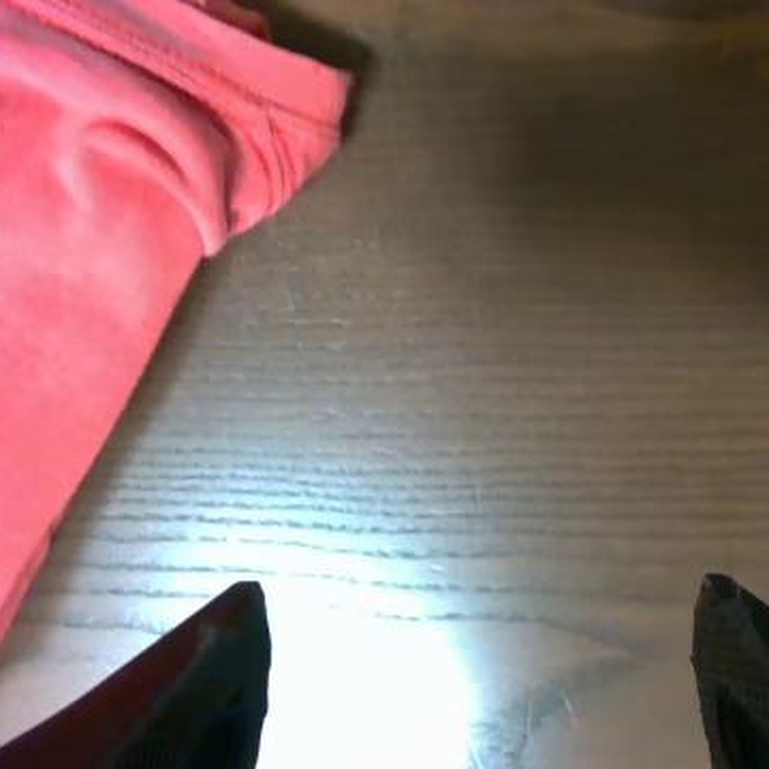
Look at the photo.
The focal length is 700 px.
How far must you still advance to be level with the red cloth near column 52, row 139? approx. 112 millimeters
how far sideways is the red cloth from the tool tip left by 109 millimeters
In the wrist camera's image, what's the vertical gap between the red cloth and the gripper's pointing direction? up by 54 millimeters
